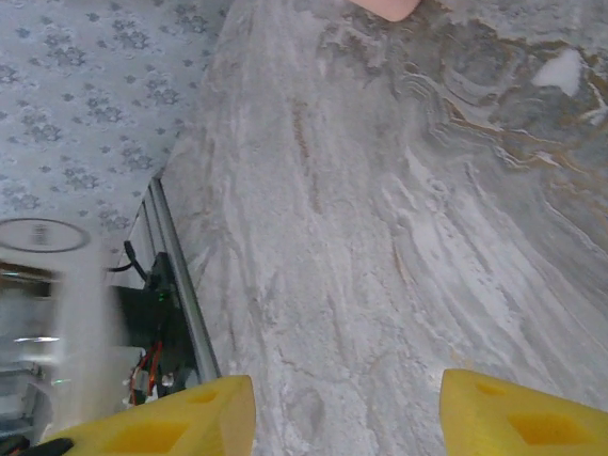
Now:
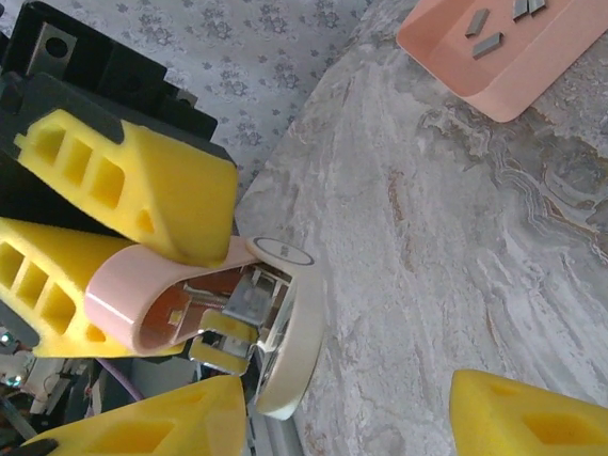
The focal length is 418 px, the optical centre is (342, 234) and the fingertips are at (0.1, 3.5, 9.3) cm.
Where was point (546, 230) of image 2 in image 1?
[448, 139]
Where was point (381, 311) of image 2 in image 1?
[294, 263]
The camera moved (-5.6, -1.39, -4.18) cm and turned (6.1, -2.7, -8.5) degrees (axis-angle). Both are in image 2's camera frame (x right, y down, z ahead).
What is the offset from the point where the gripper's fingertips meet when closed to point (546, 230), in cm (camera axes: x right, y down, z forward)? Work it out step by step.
Same point in image 1: (448, 139)
Lens distortion: small
Corrected for the turn = (448, 139) rotated by (-6.1, 2.7, 8.5) degrees = (477, 202)
Shift in x = 477 - 546 = -69 px
Pixels from centre = 477 - 342 = 135 px
Depth = (focal length · move right - pixels from centre · move ahead) / shift = (418 · (-5.6) - 135 · (-4.18)) / (-69) = (-2340.8 - (-564.3)) / (-69) = -1776.5 / (-69) = 25.7 cm
Right of the camera = (x - centre x) · depth / focal length = (546 - 342) · 25.7 / 418 = 12.5 cm
Down from the camera = (y - centre y) · depth / focal length = (230 - 234) · 25.7 / 418 = -0.2 cm
Offset = (right, down, depth) - fingertips = (12.5, -0.2, 25.7) - (0.1, 3.5, 9.3) = (12.4, -3.7, 16.4) cm
Between the fingers? no
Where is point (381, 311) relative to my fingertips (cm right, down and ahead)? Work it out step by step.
Same point in image 1: (294, 263)
Lens distortion: small
Corrected for the turn = (294, 263) rotated by (-6.1, 2.7, 8.5) degrees = (306, 302)
Shift in x = 306 - 381 = -75 px
Pixels from centre = 306 - 342 = -36 px
Depth = (focal length · move right - pixels from centre · move ahead) / shift = (418 · (-5.6) - (-36) · (-4.18)) / (-75) = (-2340.8 - 150.48) / (-75) = -2491.28 / (-75) = 33.2 cm
Right of the camera = (x - centre x) · depth / focal length = (381 - 342) · 33.2 / 418 = 3.1 cm
Down from the camera = (y - centre y) · depth / focal length = (311 - 234) · 33.2 / 418 = 6.1 cm
Offset = (right, down, depth) - fingertips = (3.1, 6.1, 33.2) - (0.1, 3.5, 9.3) = (3.0, 2.6, 23.9) cm
Between the fingers? no
